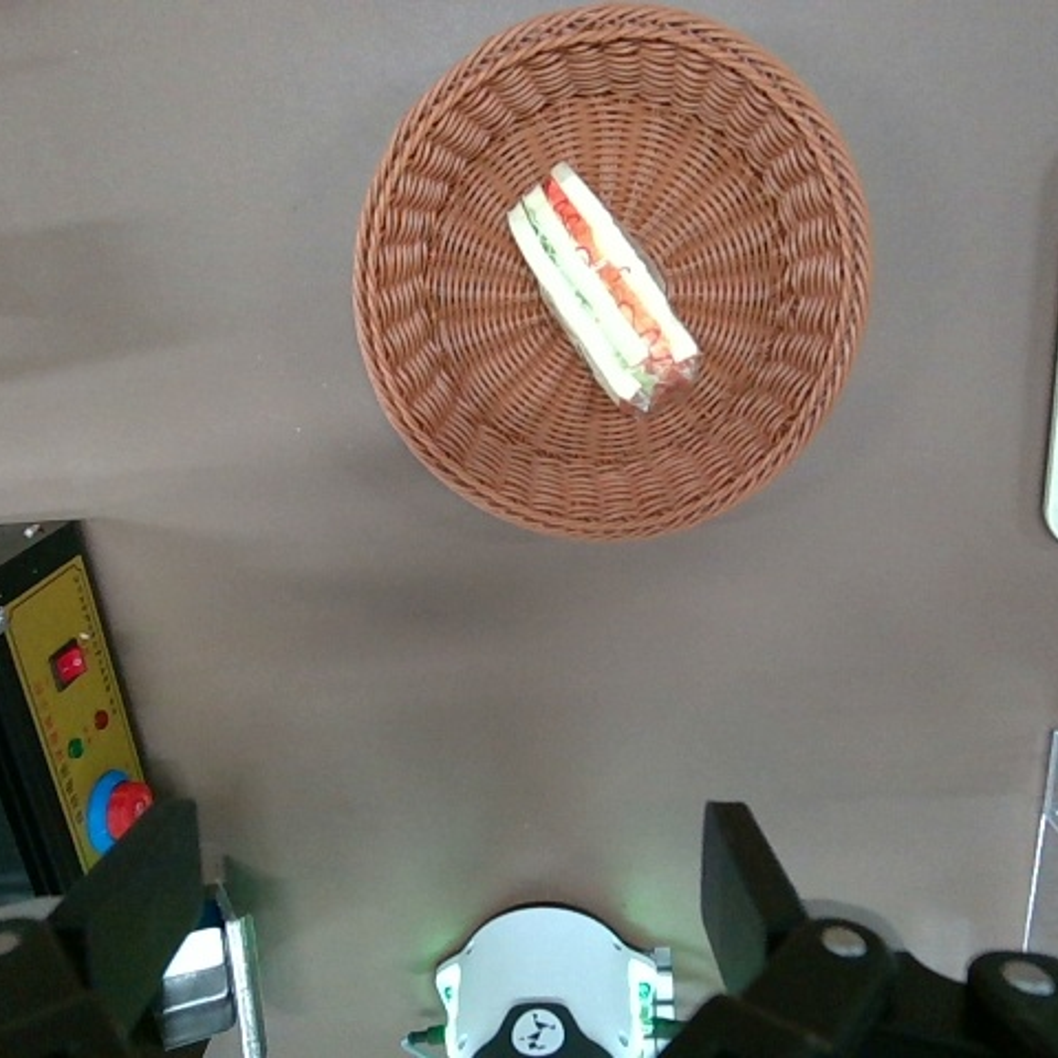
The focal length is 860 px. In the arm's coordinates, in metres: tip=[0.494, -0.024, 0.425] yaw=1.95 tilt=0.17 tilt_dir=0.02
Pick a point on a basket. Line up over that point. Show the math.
Basket: pixel (472, 419)
Going straight down, the gripper lands at: (537, 415)
Error right in the picture ~ -0.042 m
Error up in the picture ~ -0.002 m
Picture right, in the arm's axes = (cos(yaw), sin(yaw)) = (cos(1.95), sin(1.95)) = (-0.370, 0.929)
Picture up, in the arm's axes = (-sin(yaw), cos(yaw)) = (-0.929, -0.370)
Move = error right * picture right + error up * picture up = -0.042 * (-0.370, 0.929) + (-0.002) * (-0.929, -0.370) = (0.017, -0.038) m
Goal = tip + move = (0.494, -0.024) + (0.017, -0.038) = (0.511, -0.062) m
Distance to move = sqrt(0.017**2 + (-0.038)**2) = 0.042 m
Lined up before the move (within 0.02 m)? 0.042 >= 0.02, so no
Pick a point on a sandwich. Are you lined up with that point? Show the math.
Sandwich: pixel (600, 287)
Going straight down, the gripper lands at: (537, 415)
Error right in the picture ~ 0.036 m
Error up in the picture ~ 0.083 m
Picture right, in the arm's axes = (cos(yaw), sin(yaw)) = (cos(1.95), sin(1.95)) = (-0.370, 0.929)
Picture up, in the arm's axes = (-sin(yaw), cos(yaw)) = (-0.929, -0.370)
Move = error right * picture right + error up * picture up = 0.036 * (-0.370, 0.929) + 0.083 * (-0.929, -0.370) = (-0.090, 0.003) m
Goal = tip + move = (0.494, -0.024) + (-0.090, 0.003) = (0.404, -0.021) m
Distance to move = sqrt((-0.090)**2 + 0.003**2) = 0.090 m
Lined up (within 0.02 m)? 0.090 >= 0.02, so no
